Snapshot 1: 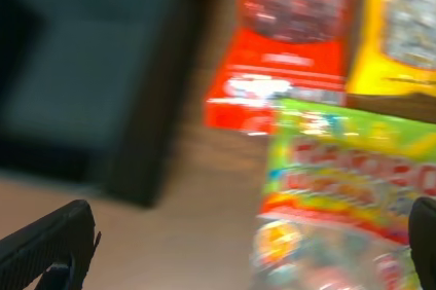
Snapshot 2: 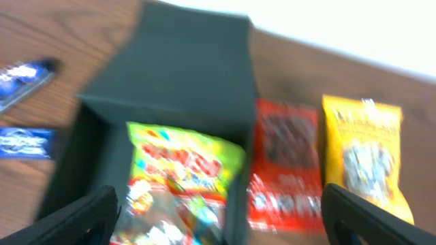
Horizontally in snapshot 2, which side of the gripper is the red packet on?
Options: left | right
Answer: right
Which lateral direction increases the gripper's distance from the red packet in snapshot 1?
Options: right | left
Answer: left
